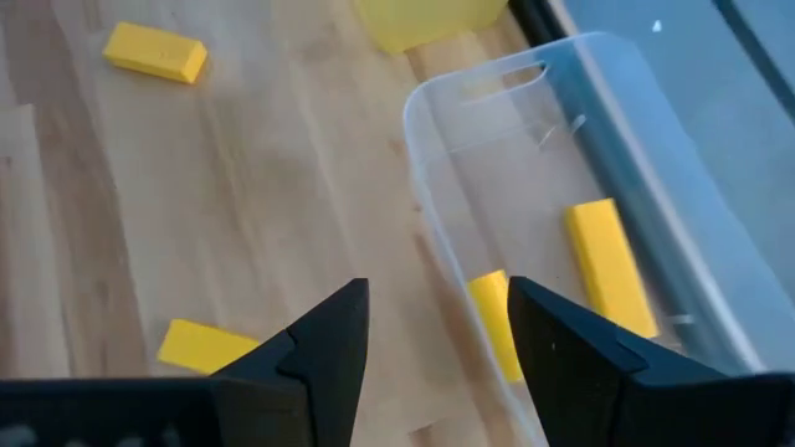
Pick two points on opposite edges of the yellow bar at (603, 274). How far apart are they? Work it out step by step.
Real size ≈ 3.2 cm
Endpoints: (585, 281), (635, 264)
Apparent size = √((635 − 585)² + (281 − 264)²) = 53 px
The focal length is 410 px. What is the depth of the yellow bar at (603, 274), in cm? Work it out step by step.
Distance = focal length × real size ÷ apparent size = 410 × 3.2 ÷ 53 = 24.8 cm
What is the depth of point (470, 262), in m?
0.27
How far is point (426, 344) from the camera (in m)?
0.26
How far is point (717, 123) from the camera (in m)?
0.31
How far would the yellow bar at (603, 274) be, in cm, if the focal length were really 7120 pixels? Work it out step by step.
Distance = focal length × real size ÷ apparent size = 7120 × 3.2 ÷ 53 = 429.9 cm
